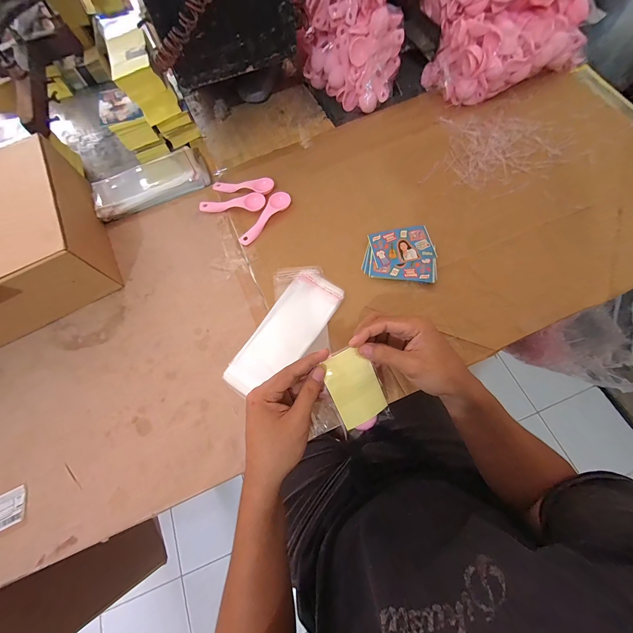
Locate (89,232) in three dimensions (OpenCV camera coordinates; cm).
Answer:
(-34.9, -12.8, 43.0)

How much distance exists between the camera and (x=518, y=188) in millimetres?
453

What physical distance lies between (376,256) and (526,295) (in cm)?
22.4

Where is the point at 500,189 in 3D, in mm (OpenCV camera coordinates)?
(300, -207, 457)

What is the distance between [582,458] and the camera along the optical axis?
1.294 m

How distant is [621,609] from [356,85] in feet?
2.600

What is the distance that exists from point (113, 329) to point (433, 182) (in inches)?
21.84

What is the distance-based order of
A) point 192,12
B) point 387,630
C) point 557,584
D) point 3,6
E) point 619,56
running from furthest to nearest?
point 619,56, point 3,6, point 192,12, point 557,584, point 387,630

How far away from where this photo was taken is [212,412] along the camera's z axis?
1.195ft

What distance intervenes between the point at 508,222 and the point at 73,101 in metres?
0.965

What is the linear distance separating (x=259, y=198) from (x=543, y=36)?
0.562 meters

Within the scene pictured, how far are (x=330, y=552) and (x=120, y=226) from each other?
60.6 cm

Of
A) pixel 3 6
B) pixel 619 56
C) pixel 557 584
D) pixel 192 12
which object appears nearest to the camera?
pixel 557 584

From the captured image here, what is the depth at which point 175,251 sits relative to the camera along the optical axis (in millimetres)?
448

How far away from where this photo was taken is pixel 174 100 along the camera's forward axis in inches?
18.59

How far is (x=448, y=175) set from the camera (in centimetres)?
47.7

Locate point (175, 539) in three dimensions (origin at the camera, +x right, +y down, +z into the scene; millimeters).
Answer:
(-537, 846, 1066)

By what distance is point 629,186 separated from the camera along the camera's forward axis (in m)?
0.443

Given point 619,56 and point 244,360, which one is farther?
point 619,56

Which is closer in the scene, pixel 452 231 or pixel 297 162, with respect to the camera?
pixel 452 231

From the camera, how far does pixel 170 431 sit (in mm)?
359

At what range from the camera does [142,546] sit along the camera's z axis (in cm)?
61.8
